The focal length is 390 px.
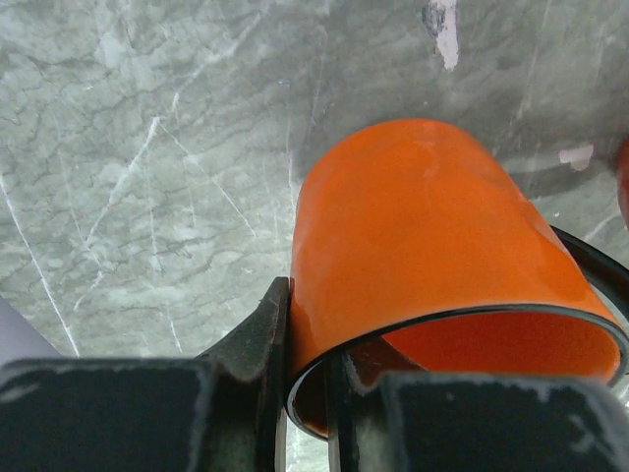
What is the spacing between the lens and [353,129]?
0.515 feet

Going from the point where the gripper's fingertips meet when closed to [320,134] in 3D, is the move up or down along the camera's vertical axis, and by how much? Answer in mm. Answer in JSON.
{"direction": "up", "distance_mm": 62}

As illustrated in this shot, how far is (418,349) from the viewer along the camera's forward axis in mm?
143

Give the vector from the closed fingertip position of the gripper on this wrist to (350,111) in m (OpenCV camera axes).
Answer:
(0.013, -0.069, 0.003)

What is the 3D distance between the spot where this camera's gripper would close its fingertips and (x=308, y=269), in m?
0.047

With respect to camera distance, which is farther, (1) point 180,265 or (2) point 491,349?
(1) point 180,265

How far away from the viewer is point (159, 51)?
0.146m

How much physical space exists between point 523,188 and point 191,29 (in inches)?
5.84

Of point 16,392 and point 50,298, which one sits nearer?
point 16,392

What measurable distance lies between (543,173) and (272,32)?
0.403 ft

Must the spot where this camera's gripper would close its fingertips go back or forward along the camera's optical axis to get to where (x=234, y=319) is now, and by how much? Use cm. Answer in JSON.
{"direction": "forward", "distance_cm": 8.3}

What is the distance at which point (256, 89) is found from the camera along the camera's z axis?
0.151 meters

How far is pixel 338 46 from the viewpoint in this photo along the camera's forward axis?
139mm

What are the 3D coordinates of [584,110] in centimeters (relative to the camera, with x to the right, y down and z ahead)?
(10.2, -4.8, 14.4)

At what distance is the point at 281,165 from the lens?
16.9cm

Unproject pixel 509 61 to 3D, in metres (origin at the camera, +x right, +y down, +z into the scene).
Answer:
(0.070, -0.064, 0.137)

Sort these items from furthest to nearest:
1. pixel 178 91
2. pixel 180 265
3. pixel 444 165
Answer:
pixel 180 265, pixel 178 91, pixel 444 165

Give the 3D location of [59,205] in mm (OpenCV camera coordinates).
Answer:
(-129, -17, 194)

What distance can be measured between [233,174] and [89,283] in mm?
123

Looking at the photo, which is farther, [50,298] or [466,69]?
[50,298]

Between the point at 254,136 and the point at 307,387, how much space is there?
0.337 feet

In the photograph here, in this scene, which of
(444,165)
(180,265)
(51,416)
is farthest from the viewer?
(180,265)

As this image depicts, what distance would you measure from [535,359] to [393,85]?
0.351 ft

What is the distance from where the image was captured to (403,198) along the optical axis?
3.97 inches

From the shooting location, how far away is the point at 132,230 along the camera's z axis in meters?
0.199

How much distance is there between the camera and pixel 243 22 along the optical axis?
0.451 feet

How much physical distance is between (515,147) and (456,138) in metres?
0.038
